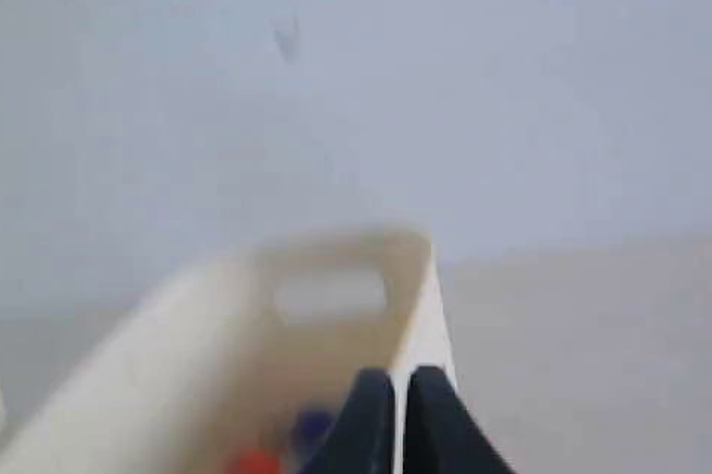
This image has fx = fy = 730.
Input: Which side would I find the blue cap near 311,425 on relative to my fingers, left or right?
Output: Left
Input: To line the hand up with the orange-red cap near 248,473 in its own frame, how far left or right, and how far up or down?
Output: 9.8 centimetres left / 24.7 centimetres down
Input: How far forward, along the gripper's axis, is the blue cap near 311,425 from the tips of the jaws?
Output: About 32.5 centimetres
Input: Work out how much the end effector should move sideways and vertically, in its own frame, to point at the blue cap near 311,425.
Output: 6.0 centimetres left / 23.4 centimetres down
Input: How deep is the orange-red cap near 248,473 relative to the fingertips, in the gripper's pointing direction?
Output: About 29.3 centimetres
